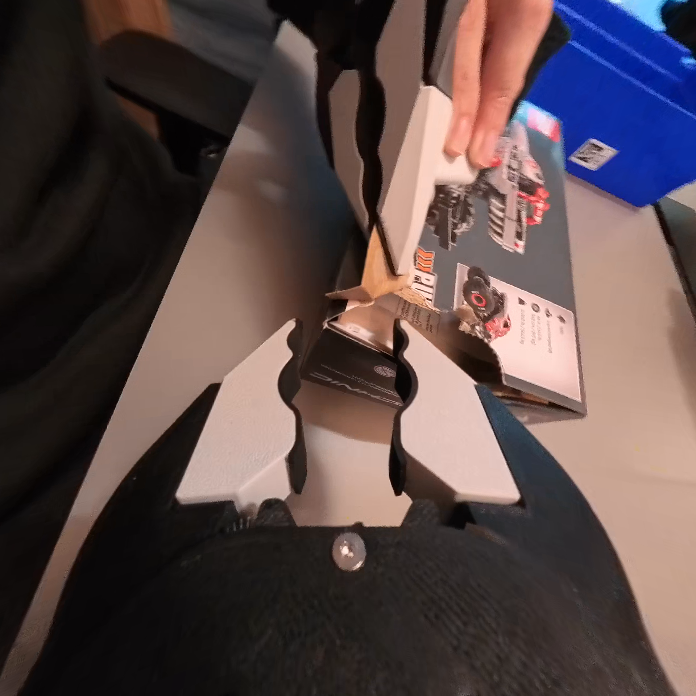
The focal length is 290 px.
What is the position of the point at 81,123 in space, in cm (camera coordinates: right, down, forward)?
(-15.6, -13.1, 17.0)

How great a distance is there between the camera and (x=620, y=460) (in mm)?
260

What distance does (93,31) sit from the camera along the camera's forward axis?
1.815 feet

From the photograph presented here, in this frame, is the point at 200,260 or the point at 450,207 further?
the point at 200,260

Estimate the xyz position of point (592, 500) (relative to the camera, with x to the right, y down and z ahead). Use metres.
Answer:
(0.199, 0.124, 0.237)

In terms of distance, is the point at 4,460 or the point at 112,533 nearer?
the point at 112,533

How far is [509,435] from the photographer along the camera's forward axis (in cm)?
7.5

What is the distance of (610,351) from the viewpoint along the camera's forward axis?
308mm

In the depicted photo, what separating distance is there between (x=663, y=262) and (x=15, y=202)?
0.652m

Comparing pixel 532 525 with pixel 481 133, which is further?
pixel 481 133

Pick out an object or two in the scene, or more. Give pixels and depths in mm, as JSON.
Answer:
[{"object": "blue bin", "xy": [617, 124], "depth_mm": 343}]

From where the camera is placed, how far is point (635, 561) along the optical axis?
229mm

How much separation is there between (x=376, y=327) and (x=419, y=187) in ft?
0.195

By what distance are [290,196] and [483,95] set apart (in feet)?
0.564

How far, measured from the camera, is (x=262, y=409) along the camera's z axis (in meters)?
0.082

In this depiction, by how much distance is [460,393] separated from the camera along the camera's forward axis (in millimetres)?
89

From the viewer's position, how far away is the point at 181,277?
0.205 m

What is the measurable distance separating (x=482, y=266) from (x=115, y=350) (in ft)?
0.792
